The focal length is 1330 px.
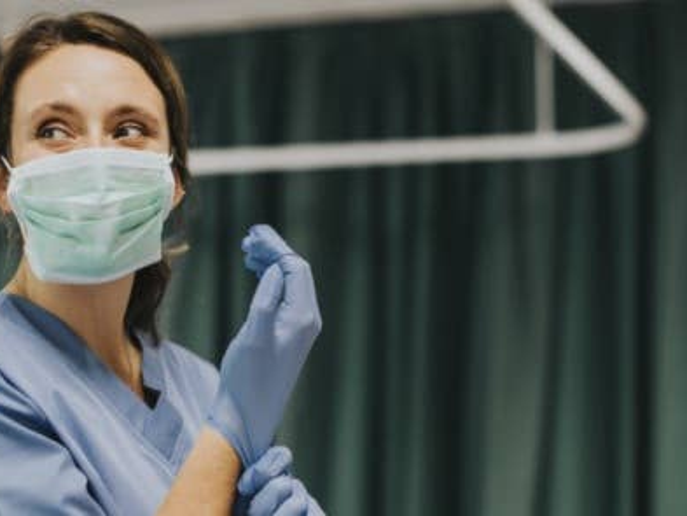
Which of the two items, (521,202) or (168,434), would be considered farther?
(521,202)

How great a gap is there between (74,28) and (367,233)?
81.7 inches

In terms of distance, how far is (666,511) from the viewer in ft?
9.73

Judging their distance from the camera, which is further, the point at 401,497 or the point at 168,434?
the point at 401,497

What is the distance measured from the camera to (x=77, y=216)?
1191 mm

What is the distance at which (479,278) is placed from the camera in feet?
10.3

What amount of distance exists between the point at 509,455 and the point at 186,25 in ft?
4.52

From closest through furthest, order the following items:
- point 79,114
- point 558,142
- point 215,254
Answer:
point 79,114 < point 558,142 < point 215,254

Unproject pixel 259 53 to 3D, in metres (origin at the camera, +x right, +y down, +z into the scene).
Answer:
(-0.21, -0.52, 3.40)

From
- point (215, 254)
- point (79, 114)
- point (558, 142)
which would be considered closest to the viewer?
point (79, 114)

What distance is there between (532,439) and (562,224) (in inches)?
19.8

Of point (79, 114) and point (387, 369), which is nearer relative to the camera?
point (79, 114)

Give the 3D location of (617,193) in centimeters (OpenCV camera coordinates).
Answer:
(64, -15, 311)

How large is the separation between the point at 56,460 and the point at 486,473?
2.16 m

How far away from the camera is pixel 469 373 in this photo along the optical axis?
3.14m

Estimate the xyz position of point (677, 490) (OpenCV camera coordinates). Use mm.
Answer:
(738, 514, 2963)

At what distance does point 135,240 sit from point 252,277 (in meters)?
2.10

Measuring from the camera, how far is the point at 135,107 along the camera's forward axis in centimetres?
114

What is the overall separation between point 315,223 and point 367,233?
13cm

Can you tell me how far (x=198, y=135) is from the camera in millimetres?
3407

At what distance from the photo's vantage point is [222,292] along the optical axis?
3.32m

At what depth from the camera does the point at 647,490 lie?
3.04 meters

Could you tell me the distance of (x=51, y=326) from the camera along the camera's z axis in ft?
3.77
